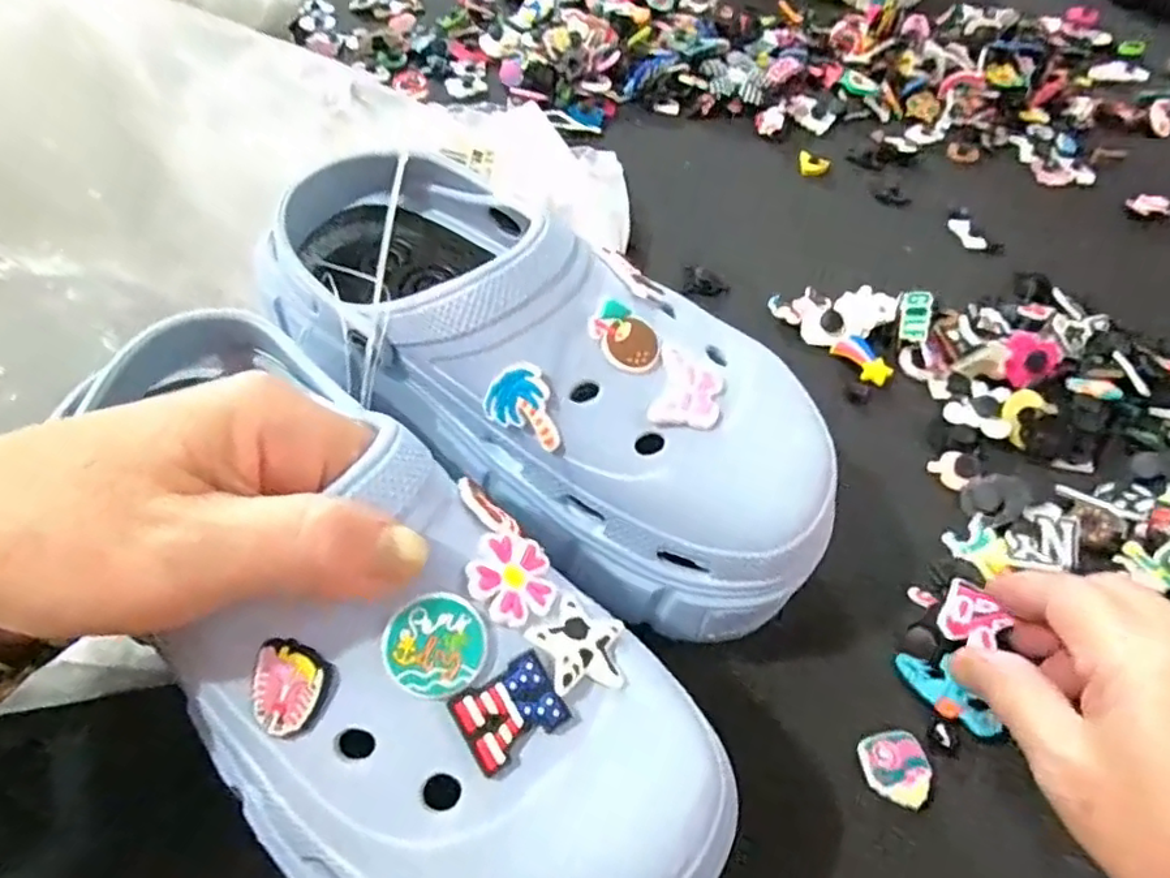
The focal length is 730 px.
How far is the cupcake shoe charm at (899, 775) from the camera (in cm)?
25.7
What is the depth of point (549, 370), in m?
0.21
